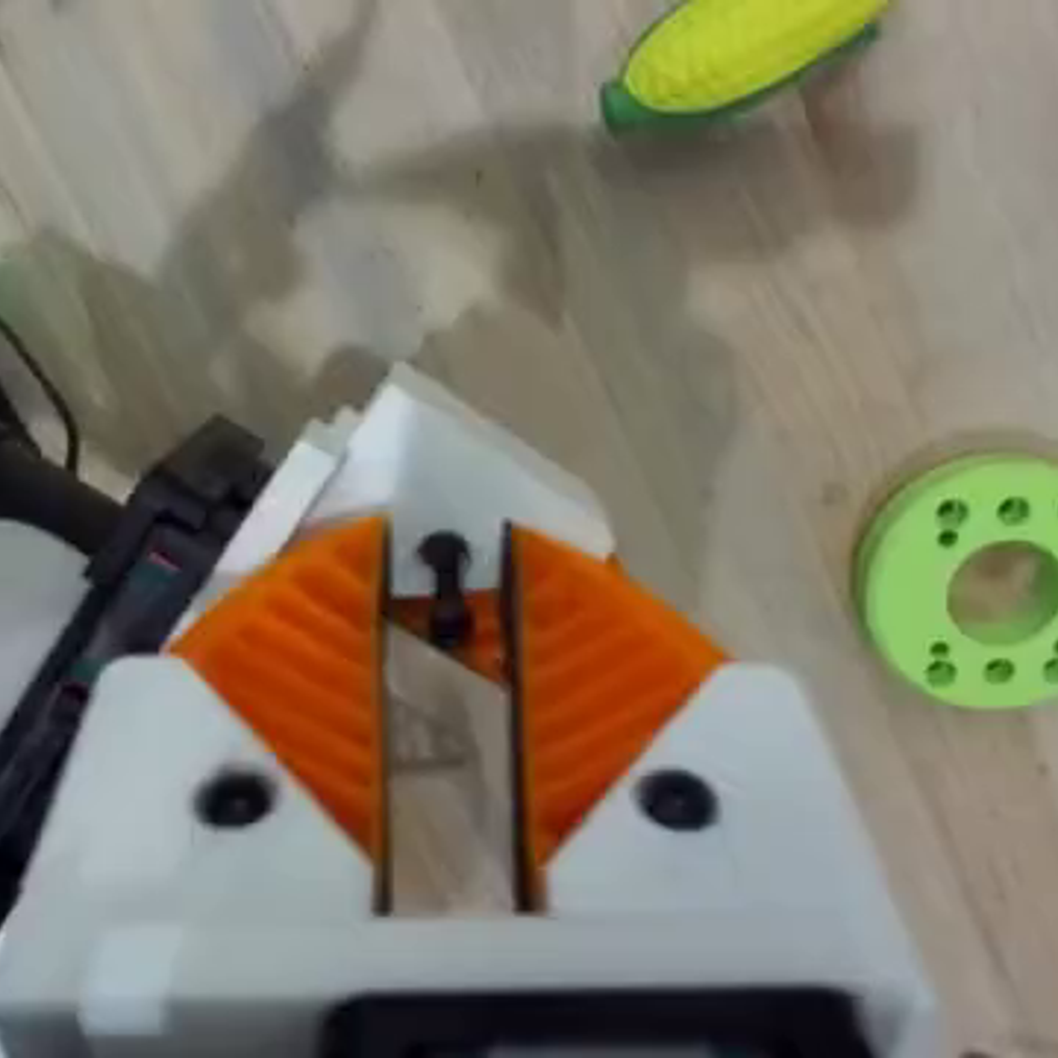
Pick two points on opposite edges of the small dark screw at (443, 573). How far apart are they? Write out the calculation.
Real span: about 2.2 cm
Edges: (443, 530), (443, 648)
Span in pixels = 648 - 530 = 118 px
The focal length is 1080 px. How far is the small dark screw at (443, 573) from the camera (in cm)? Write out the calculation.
Distance from the camera = focal length * real span / span in pixels = 1080 * 2.2 / 118 = 20.1 cm
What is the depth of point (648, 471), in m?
0.38
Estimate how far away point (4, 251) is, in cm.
37.3
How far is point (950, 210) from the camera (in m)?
0.34
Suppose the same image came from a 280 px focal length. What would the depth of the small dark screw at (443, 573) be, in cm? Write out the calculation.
Distance from the camera = focal length * real span / span in pixels = 280 * 2.2 / 118 = 5.2 cm
